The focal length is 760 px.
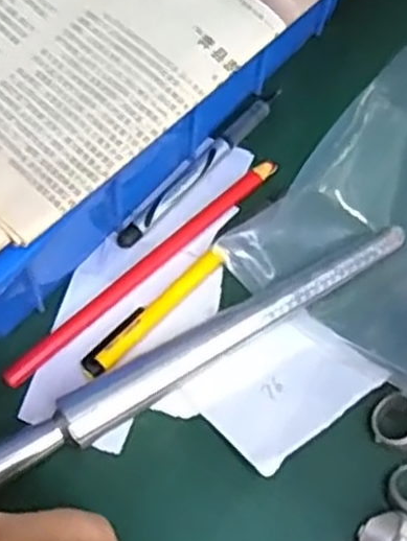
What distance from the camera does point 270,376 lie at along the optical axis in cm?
35.2

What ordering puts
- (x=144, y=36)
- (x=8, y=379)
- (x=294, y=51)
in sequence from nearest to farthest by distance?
(x=144, y=36)
(x=8, y=379)
(x=294, y=51)

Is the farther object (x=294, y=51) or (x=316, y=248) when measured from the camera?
(x=294, y=51)

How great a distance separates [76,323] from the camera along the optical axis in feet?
1.151

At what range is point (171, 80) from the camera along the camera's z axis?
0.290 meters

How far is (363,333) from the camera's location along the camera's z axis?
35.1 cm

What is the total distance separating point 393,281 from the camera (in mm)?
373

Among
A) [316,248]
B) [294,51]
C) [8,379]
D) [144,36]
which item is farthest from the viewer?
[294,51]

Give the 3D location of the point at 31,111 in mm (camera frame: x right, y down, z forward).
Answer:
(-66, -62, 286)

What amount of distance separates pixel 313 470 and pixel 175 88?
6.82 inches

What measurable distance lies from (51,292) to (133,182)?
6.8 centimetres

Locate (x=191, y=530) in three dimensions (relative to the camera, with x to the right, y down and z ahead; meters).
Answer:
(-0.006, 0.108, 0.329)

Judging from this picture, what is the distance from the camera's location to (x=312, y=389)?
13.65 inches

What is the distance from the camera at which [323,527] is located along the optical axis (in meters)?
0.332

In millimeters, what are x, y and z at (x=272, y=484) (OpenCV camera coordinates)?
(28, 90, 336)

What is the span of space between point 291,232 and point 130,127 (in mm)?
120

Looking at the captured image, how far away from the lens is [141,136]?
0.283 metres

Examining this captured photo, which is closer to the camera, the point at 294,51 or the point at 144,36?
the point at 144,36

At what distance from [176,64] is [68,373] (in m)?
0.152

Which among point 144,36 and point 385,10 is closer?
point 144,36

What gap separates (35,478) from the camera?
32.4 centimetres

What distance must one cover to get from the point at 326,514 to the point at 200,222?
0.142m

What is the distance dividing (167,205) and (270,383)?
100 millimetres
